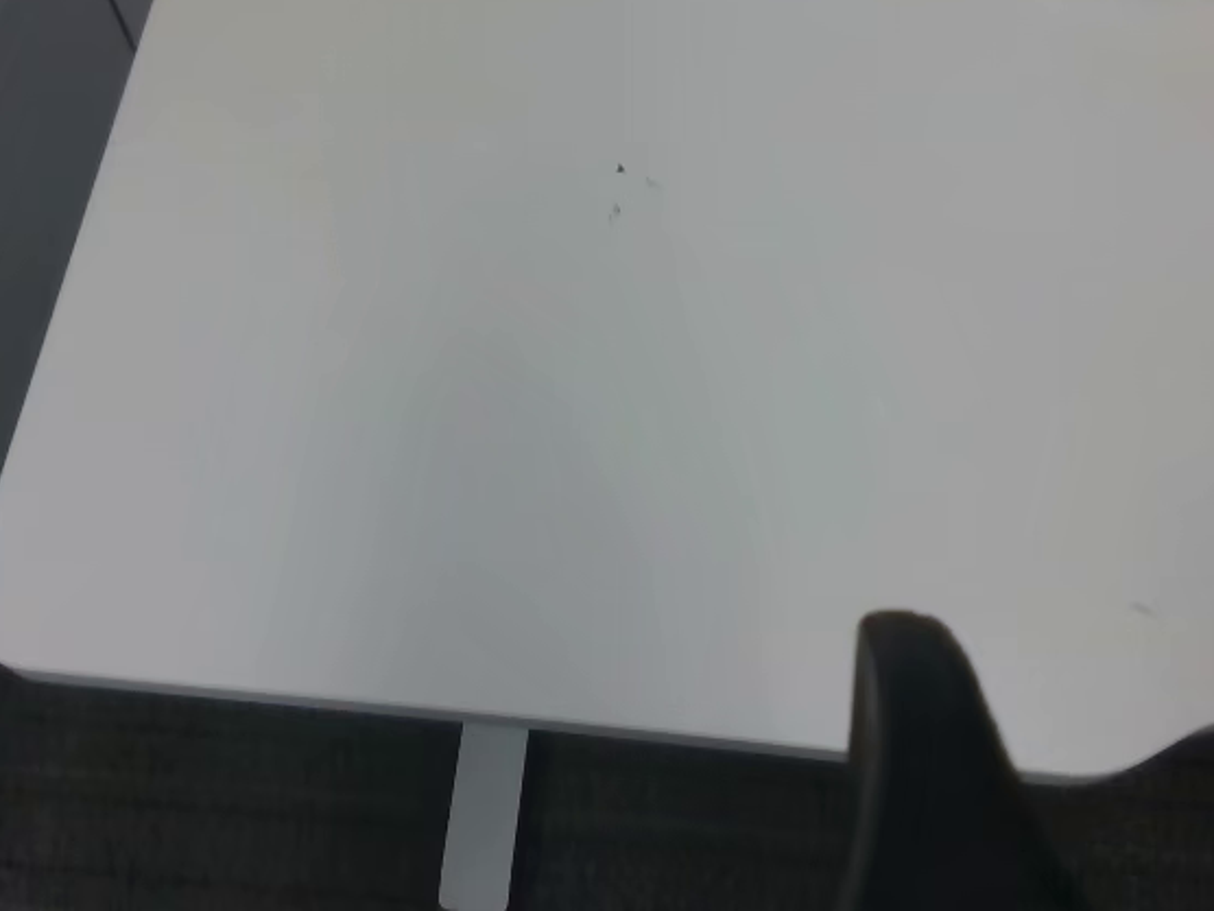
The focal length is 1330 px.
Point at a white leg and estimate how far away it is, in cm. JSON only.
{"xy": [485, 826], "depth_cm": 121.2}
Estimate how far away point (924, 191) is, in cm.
55.9
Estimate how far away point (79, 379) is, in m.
0.527
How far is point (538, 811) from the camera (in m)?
1.242
